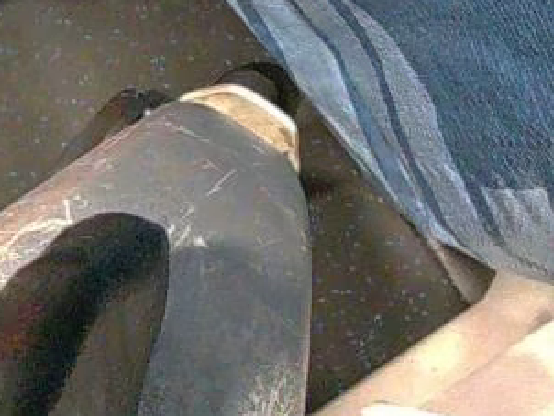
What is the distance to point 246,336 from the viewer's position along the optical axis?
0.431 ft

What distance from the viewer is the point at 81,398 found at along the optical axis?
7.2 cm

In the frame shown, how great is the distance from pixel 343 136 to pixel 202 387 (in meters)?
0.259

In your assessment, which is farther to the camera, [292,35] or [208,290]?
[292,35]

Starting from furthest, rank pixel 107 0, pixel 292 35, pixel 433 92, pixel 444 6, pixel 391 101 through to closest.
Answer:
1. pixel 107 0
2. pixel 292 35
3. pixel 391 101
4. pixel 433 92
5. pixel 444 6

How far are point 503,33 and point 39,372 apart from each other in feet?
0.409

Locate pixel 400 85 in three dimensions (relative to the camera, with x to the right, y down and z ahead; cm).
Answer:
(4.1, -4.1, 24.3)

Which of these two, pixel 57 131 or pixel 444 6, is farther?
pixel 57 131

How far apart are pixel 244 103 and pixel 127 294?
221 mm

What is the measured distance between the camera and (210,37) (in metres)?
0.602

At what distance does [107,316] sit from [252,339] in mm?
57

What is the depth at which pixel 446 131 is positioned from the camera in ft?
0.751

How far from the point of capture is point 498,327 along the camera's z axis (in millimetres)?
629

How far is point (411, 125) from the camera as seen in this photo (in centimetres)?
26.0

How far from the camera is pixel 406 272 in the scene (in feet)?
2.121

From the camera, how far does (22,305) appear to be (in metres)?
0.072

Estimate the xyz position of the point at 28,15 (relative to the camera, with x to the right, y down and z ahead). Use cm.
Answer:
(-20.0, -15.5, 59.7)

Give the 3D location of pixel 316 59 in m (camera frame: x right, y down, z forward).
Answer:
(0.018, -0.066, 0.324)

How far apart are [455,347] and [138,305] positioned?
1.933 ft

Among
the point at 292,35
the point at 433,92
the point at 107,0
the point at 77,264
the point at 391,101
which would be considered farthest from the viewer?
the point at 107,0

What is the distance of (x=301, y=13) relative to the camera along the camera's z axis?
291mm

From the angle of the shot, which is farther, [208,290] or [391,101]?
[391,101]

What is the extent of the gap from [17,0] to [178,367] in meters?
0.552
